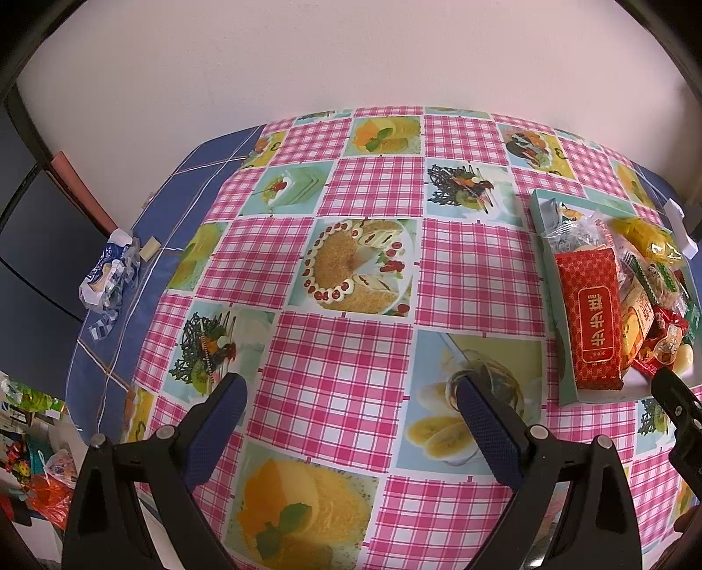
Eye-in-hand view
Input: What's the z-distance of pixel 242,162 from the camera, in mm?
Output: 424
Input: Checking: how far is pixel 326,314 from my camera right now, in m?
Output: 0.243
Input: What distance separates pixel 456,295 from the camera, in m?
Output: 0.227
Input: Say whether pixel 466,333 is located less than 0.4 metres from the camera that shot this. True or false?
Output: true
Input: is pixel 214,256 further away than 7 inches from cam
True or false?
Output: true
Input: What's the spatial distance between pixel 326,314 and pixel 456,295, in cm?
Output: 11.9
